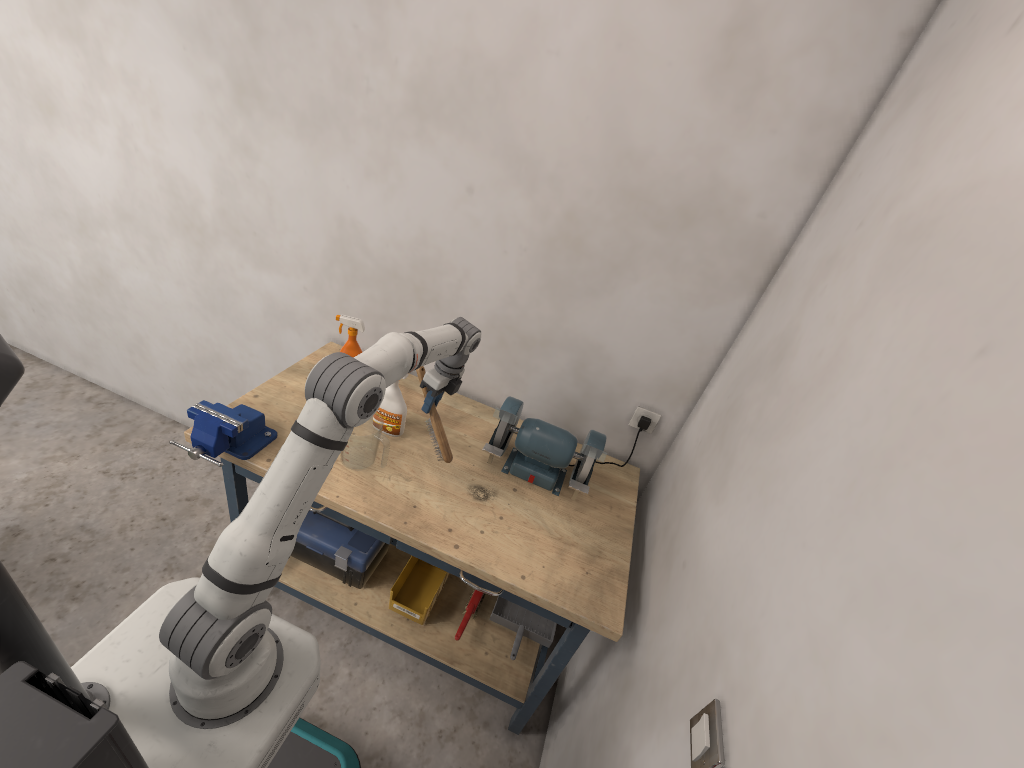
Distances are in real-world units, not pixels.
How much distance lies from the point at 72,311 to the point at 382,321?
180.0 centimetres

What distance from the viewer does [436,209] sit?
4.590 ft

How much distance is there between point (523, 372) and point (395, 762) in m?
1.38

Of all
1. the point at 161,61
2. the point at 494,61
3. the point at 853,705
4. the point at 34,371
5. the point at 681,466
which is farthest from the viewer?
the point at 34,371

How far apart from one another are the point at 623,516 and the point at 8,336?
3.45m

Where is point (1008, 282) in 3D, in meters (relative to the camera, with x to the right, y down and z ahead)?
(0.530, -0.108, 0.477)

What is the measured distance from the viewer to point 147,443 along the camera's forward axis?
2.25 metres

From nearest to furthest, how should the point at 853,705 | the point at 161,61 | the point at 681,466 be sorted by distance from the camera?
the point at 853,705, the point at 681,466, the point at 161,61

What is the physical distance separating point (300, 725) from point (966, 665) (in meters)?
1.58

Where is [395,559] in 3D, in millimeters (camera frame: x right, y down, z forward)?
(-472, 711, 1810)

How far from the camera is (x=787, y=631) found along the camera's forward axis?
600 millimetres

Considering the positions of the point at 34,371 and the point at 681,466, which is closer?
the point at 681,466

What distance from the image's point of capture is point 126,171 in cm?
170.3

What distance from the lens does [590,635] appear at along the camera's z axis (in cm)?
160.0

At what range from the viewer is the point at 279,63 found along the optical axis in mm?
1333

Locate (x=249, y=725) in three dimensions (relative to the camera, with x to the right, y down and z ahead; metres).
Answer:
(-0.421, 0.548, 0.716)

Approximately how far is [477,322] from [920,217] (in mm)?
1143

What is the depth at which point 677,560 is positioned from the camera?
1077 mm

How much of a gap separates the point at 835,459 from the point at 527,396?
3.509ft

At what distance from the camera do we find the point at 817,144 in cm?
104.2

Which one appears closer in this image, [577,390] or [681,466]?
[681,466]

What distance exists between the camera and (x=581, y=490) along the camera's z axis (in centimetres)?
131.5

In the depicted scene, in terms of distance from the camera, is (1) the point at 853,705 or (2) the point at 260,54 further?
(2) the point at 260,54
